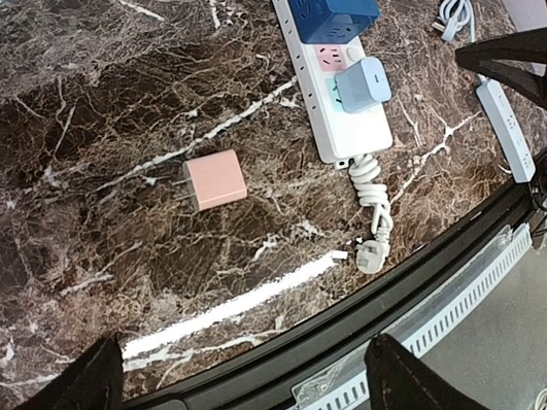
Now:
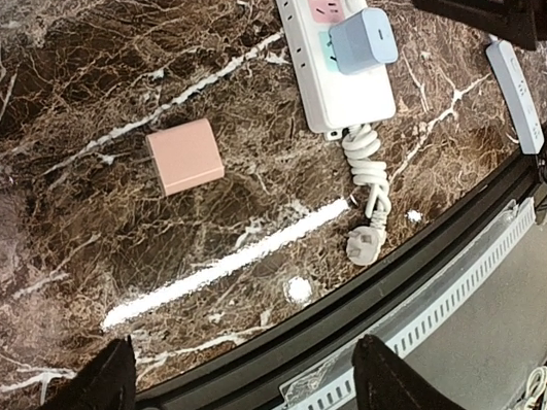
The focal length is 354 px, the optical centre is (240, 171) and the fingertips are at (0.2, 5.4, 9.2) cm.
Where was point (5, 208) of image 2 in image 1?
[60, 217]
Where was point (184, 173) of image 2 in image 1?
[214, 192]
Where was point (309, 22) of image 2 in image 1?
[317, 71]
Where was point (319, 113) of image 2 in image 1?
[329, 146]
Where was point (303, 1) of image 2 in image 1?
[312, 54]
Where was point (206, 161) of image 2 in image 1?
[232, 183]
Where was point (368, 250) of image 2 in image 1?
[374, 260]
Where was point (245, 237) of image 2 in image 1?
[263, 250]
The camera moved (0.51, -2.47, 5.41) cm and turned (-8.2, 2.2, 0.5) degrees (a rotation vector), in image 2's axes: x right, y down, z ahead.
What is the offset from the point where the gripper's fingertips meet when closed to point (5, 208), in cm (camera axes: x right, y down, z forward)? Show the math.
Match in image 1: (60, 217)
Lens distortion: large, but it mostly cancels out here
With the camera's turn undone = (60, 217) rotated by (8.2, -2.2, -0.5) degrees = (44, 168)
Shift in y = 168 - 208 = -40 px
Pixels from centre = 168 - 171 = -3 px
Depth = (focal length · move down - pixels from centre · move ahead) / shift = (354 · (-2.47) - (-3) · 5.41) / (-40) = (-874.38 - (-16.23)) / (-40) = -858.15 / (-40) = 21.5 cm
Right of the camera ≈ -16.9 cm
Down from the camera ≈ 2.7 cm
From the fingertips = (right, down, depth) - fingertips = (-16.9, 2.7, 21.5) - (0.2, 5.4, 9.2) = (-17.1, -2.7, 12.3) cm
Between the fingers? no
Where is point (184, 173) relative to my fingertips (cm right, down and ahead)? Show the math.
Match in image 1: (214, 192)
Lens distortion: small
With the camera's turn undone = (214, 192) rotated by (8.2, -2.2, -0.5) degrees = (200, 142)
Shift in y = 142 - 173 = -31 px
Pixels from centre = 142 - 171 = -29 px
Depth = (focal length · move down - pixels from centre · move ahead) / shift = (354 · (-2.47) - (-29) · 5.41) / (-31) = (-874.38 - (-156.89)) / (-31) = -717.49 / (-31) = 23.1 cm
Right of the camera = (x - centre x) · depth / focal length = (184 - 240) · 23.1 / 354 = -3.7 cm
Down from the camera = (y - centre y) · depth / focal length = (173 - 171) · 23.1 / 354 = 0.1 cm
From the fingertips = (right, down, depth) - fingertips = (-3.7, 0.1, 23.1) - (0.2, 5.4, 9.2) = (-3.9, -5.3, 13.9) cm
Between the fingers? no
